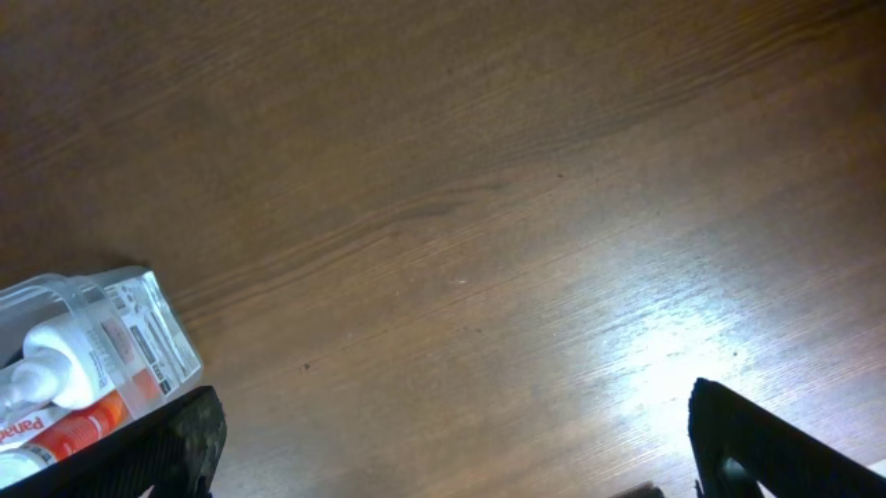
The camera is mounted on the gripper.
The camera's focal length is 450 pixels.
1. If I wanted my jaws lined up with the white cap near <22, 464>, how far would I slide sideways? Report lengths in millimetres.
239 millimetres to the left
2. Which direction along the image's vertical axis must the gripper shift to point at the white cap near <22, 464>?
Down
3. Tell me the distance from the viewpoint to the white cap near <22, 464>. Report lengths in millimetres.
256 millimetres
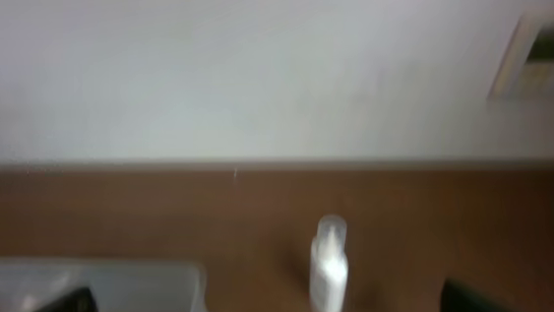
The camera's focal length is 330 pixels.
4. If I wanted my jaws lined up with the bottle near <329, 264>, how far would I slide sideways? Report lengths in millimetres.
80 millimetres to the right
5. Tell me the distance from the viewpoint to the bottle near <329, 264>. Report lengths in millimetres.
360 millimetres
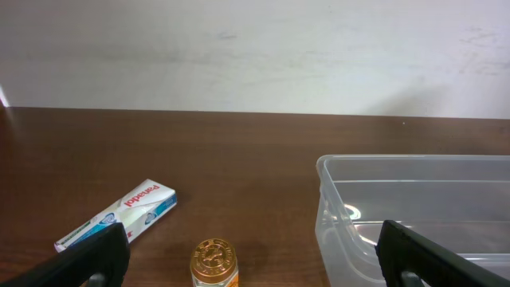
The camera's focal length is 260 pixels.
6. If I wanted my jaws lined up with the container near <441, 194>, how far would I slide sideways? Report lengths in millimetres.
227 millimetres to the right
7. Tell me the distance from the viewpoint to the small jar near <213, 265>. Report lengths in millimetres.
218 millimetres
